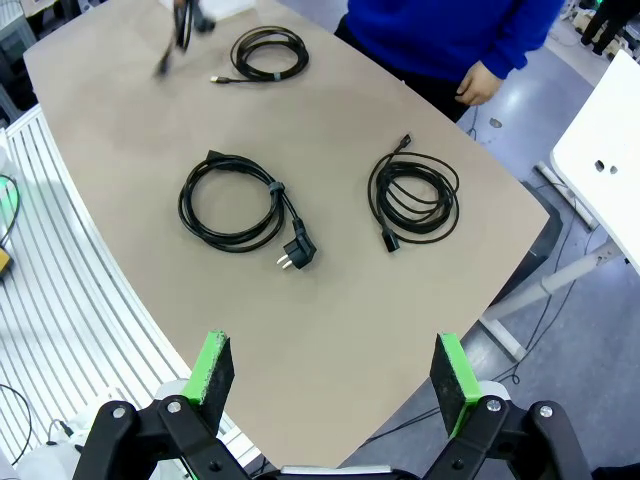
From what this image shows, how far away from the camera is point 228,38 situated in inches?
26.02

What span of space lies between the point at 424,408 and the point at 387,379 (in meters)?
0.973

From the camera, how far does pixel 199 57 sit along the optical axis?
63.1cm

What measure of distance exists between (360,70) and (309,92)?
12.6 cm

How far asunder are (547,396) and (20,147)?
210.3cm

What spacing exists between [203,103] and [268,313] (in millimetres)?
389

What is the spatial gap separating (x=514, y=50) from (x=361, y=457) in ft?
4.345

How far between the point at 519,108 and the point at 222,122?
2127 millimetres

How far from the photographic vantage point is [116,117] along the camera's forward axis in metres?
0.559

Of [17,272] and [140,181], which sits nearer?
[140,181]

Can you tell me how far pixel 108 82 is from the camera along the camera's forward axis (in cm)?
59.5

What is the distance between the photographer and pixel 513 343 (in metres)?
1.333

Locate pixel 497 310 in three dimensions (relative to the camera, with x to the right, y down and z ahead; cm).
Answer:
(66.2, 22.8, 123.9)

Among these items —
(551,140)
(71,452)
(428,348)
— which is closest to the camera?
(71,452)

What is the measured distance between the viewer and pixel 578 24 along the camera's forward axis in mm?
2655

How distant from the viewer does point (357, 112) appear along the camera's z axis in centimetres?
59.9

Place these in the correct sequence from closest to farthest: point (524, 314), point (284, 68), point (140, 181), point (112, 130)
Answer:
point (140, 181), point (112, 130), point (284, 68), point (524, 314)

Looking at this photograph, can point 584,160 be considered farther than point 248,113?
Yes

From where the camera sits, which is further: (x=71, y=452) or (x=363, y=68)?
(x=363, y=68)

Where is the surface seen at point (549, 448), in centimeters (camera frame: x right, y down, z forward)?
(5.8, 5.0, 6.9)

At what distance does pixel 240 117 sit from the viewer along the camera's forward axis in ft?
1.884

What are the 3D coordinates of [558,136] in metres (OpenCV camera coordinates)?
(1.540, -0.735, 1.915)

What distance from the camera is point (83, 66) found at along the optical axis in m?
0.615
